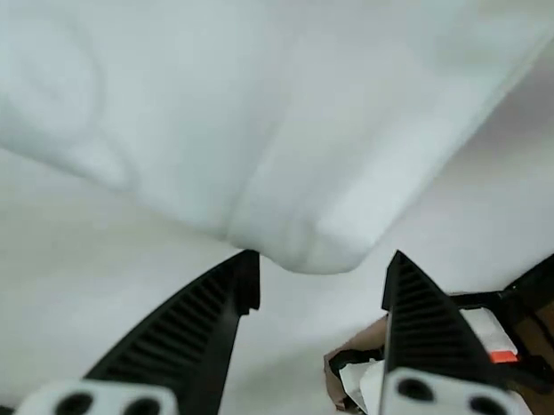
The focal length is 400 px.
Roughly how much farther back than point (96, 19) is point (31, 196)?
Just about 3.0 cm.
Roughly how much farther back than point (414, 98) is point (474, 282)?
Just about 8.7 cm.
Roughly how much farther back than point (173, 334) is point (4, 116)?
Just about 3.2 cm.
